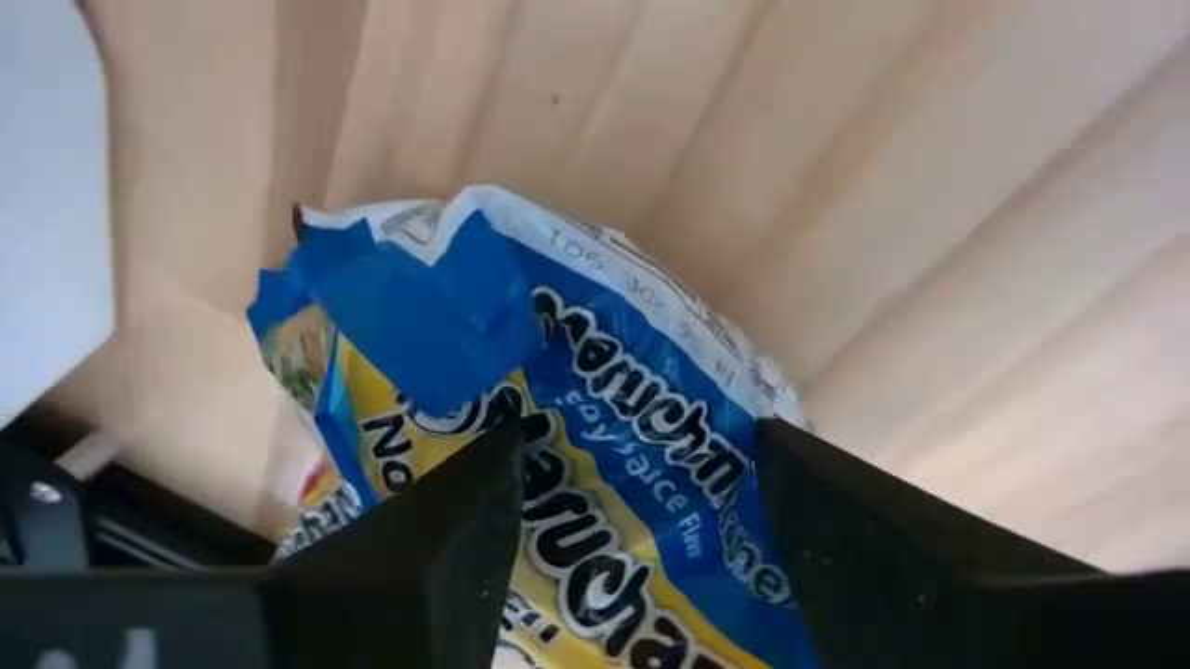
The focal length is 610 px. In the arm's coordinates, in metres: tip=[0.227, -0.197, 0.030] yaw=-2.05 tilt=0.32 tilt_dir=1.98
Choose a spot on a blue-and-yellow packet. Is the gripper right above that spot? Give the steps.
Blue-and-yellow packet: at (556, 463)
Where the gripper would land: (647, 441)
Offset right in the image: about -0.014 m
Offset up in the image: about 0.002 m
Image right, in the arm's axes = (cos(yaw), sin(yaw)) = (cos(-2.05), sin(-2.05)) = (-0.461, -0.887)
Image up, in the arm's axes = (-sin(yaw), cos(yaw)) = (0.887, -0.461)
Move = offset right * image right + offset up * image up = -0.014 * (-0.461, -0.887) + 0.002 * (0.887, -0.461) = (0.008, 0.011) m
Target = tip + move = (0.227, -0.197) + (0.008, 0.011) = (0.235, -0.186) m
Distance to move = sqrt(0.008^2 + 0.011^2) = 0.014 m
Lined up (within 0.02 m)? 0.014 < 0.02, so yes
